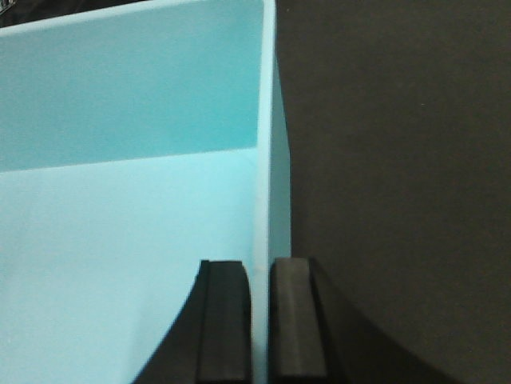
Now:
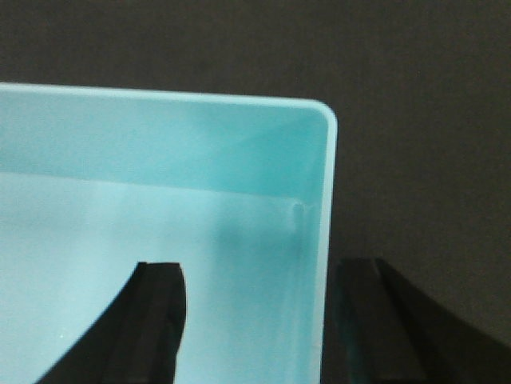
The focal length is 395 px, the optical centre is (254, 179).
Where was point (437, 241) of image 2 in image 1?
[419, 294]
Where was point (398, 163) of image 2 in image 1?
[395, 243]
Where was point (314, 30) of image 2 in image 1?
[341, 153]
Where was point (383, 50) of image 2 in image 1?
[386, 167]
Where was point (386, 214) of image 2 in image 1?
[386, 275]
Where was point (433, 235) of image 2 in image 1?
[417, 290]
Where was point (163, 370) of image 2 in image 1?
on the gripper
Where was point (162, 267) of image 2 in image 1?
on the gripper
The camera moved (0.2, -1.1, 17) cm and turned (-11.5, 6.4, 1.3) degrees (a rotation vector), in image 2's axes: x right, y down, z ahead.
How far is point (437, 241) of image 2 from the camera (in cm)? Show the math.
In image 1: (419, 294)
Lens distortion: small
With the camera's turn undone = (419, 294) rotated by (11.5, -6.4, -1.3) degrees = (366, 206)
Disparity in x = 366 - 437 = -71 px
Pixels from centre = 366 - 254 = 112 px
Depth = (focal length · move right - pixels from centre · move ahead) / disparity = (395 · 0.2 - 112 · 17) / (-71) = (79 - 1904) / (-71) = -1825 / (-71) = 25.7 cm
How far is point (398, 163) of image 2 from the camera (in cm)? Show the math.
In image 1: (395, 243)
Lens distortion: small
With the camera's turn undone = (395, 243) rotated by (11.5, -6.4, -1.3) degrees = (346, 160)
Disparity in x = 346 - 398 = -52 px
Pixels from centre = 346 - 254 = 92 px
Depth = (focal length · move right - pixels from centre · move ahead) / disparity = (395 · 0.2 - 92 · 17) / (-52) = (79 - 1564) / (-52) = -1485 / (-52) = 28.6 cm
